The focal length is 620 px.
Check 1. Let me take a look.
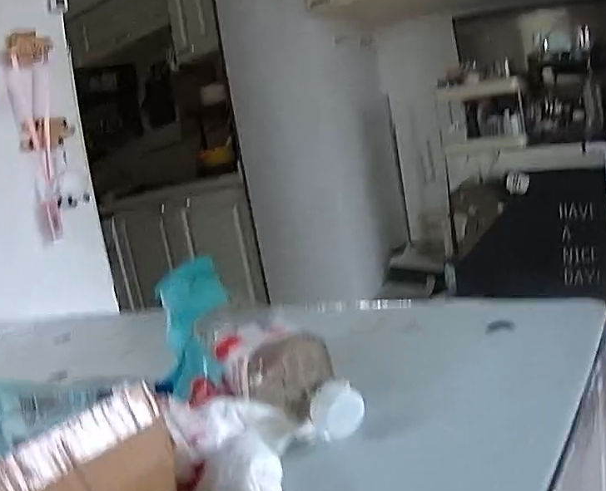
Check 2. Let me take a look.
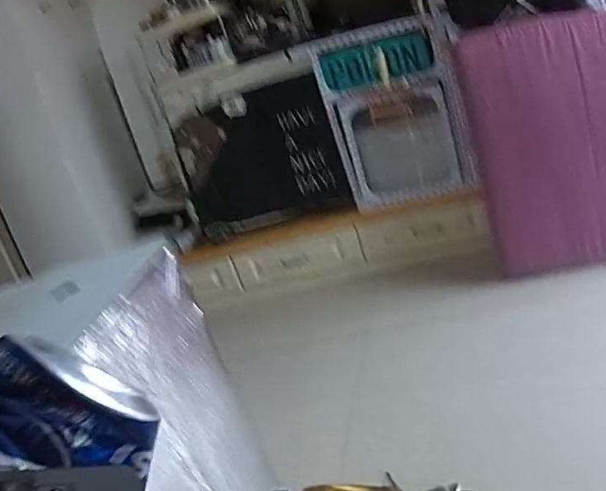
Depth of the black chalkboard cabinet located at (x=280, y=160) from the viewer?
approximately 221cm
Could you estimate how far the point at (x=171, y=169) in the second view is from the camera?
approximately 276cm
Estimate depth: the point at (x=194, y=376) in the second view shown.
approximately 59cm
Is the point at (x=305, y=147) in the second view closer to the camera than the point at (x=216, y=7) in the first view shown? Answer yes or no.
yes
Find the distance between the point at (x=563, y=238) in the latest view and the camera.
approximately 176cm
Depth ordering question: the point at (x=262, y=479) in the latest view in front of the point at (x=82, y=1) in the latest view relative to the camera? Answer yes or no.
yes
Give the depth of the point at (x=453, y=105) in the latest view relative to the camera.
approximately 190cm
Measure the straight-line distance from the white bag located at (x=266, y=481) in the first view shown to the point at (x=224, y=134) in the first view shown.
approximately 266cm
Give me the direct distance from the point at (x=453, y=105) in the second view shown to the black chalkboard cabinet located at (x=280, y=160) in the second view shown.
approximately 64cm
